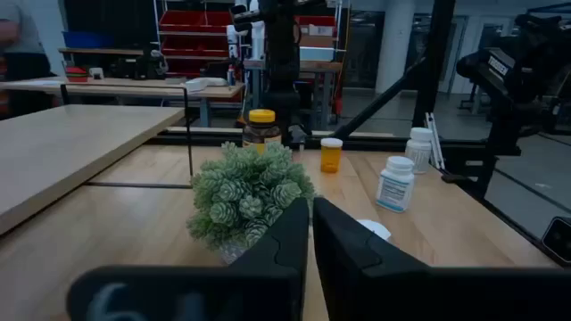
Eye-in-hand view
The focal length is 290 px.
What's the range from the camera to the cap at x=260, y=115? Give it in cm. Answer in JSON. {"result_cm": 51.6}
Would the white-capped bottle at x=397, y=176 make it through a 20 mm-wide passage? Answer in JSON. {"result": false}
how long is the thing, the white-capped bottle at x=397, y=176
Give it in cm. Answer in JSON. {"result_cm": 9.0}
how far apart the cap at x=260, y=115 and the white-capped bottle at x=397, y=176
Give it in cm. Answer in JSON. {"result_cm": 25.3}
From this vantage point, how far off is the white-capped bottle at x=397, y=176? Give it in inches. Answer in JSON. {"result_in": 18.1}
